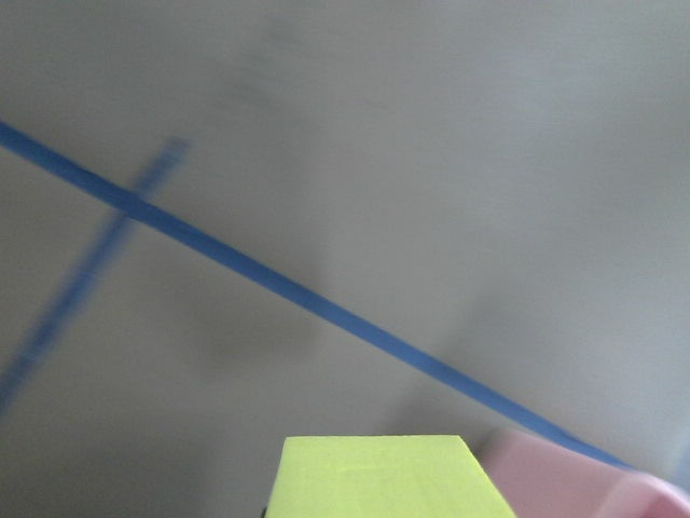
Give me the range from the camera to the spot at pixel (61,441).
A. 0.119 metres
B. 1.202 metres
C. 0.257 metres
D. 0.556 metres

C

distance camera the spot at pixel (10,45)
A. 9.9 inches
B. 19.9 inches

A

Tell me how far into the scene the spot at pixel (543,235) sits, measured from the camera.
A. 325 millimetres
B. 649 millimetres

A

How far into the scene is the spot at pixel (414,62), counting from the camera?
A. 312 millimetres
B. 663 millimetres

A

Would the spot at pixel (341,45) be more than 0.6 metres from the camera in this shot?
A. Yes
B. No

B

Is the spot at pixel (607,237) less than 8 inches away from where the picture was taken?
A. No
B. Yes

A

